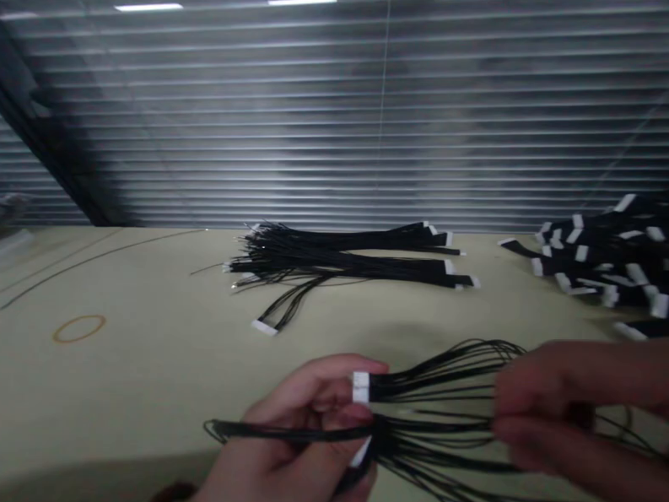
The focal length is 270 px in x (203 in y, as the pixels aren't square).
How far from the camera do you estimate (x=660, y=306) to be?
269 mm

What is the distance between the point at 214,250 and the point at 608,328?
0.495 meters

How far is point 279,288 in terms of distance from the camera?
0.345 m

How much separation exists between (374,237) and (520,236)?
0.243m

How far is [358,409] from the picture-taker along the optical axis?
5.26 inches

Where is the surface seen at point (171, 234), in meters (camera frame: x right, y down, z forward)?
(-0.293, -0.039, 0.486)

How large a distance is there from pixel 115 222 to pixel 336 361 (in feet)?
2.000

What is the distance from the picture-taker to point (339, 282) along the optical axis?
0.348 metres

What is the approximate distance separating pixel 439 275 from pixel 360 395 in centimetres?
25.0

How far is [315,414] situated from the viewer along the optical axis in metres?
0.155

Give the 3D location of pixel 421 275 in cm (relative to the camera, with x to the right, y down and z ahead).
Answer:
(11.6, 4.4, 35.5)

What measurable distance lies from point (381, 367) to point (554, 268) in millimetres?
340

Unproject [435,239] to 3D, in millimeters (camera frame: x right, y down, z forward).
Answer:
(164, -25, 434)

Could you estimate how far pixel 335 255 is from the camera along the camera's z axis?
39.9cm

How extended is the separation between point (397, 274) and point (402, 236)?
116mm

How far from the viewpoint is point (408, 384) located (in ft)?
0.476

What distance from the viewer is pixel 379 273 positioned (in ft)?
1.188

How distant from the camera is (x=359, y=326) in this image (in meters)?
0.280
